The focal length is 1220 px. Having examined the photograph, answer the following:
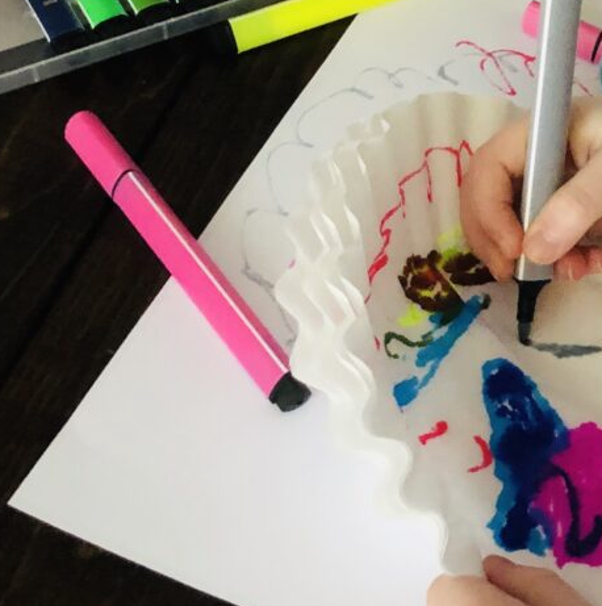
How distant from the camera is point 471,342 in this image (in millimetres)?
436

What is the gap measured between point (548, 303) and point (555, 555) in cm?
10

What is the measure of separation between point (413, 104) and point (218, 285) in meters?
0.10

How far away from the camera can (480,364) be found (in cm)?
43

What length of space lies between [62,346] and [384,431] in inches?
4.9

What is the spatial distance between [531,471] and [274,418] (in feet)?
0.29

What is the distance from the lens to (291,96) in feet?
1.64

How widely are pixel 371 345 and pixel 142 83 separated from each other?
0.17 meters

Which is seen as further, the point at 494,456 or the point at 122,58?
the point at 122,58

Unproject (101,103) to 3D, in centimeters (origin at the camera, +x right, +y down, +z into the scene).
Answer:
(-8, -8, 50)

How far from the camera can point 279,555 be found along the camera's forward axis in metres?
0.40

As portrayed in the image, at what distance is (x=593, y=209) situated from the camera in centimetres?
42

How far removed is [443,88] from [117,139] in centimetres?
13

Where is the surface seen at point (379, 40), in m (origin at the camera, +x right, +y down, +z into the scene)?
(0.03, -0.11, 0.52)

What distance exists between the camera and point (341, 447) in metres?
0.40

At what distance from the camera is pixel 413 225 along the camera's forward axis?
45 centimetres

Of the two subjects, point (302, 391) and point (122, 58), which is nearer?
point (302, 391)

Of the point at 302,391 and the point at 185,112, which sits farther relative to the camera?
the point at 185,112

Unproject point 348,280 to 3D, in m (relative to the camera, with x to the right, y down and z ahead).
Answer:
(0.02, -0.01, 0.41)

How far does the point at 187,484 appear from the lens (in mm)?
409

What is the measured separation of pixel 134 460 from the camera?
42 cm
